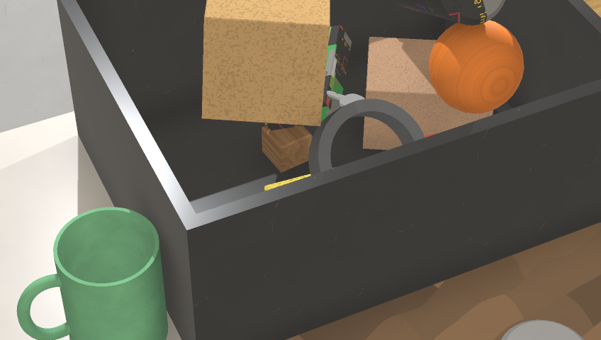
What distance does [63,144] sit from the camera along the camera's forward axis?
1220 millimetres

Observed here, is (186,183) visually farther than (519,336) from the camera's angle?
Yes

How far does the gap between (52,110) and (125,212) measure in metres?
0.455

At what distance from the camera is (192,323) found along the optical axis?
1001 mm

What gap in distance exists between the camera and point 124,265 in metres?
1.067

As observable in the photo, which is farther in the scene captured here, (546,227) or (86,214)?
(546,227)

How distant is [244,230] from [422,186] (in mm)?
149

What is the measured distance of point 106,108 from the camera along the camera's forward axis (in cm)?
105.6

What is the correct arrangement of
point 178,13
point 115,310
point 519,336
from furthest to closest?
point 178,13, point 115,310, point 519,336

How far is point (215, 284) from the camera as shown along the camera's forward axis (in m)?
0.974

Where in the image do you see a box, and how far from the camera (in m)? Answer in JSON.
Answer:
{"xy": [265, 60], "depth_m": 1.023}

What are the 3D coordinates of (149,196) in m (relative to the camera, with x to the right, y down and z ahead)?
(-0.116, 0.020, 1.006)

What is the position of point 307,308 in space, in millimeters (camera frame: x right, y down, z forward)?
(5, 111, 1046)

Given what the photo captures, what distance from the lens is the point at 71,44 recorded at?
1.114m

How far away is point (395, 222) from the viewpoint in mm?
1021

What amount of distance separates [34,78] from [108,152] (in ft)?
1.061

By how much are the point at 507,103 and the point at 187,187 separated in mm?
322

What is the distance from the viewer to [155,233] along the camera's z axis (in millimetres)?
1003
